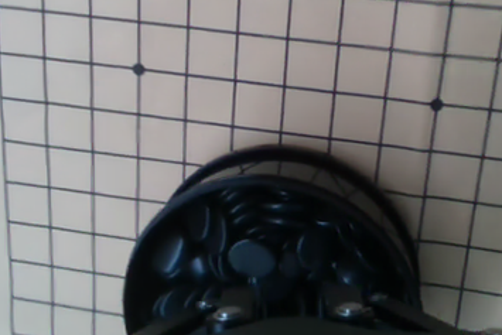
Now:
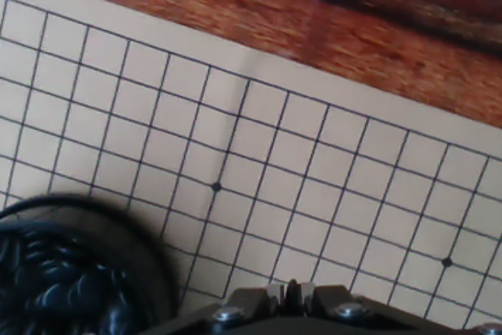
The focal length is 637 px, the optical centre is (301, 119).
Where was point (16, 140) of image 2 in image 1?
[182, 96]
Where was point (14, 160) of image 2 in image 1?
[185, 120]
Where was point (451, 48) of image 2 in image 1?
out of view
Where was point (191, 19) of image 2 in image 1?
out of view
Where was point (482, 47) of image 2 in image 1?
out of view
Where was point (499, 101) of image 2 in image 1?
out of view
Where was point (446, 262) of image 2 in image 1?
out of view
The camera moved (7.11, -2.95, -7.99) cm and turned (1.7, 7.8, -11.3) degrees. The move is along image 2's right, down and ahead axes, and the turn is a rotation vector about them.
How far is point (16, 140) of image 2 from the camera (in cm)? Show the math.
Match in image 1: (182, 96)
Lens distortion: small
Without the rotation = (182, 96) rotated by (-1.7, -7.8, 11.3) degrees = (95, 82)
Disparity in x = 95 - 16 = 79 px
Pixels from centre = 95 - 301 = -206 px
Depth = (focal length · move right - pixels from centre · move ahead) / disparity = (637 · 7.11 - (-206) · (-7.99)) / 79 = (4529.07 - 1645.94) / 79 = 2883.13 / 79 = 36.5 cm
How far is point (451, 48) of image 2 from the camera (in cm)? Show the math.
Match in image 1: out of view, so can't triangulate
Depth by eye ≈ 35.8 cm
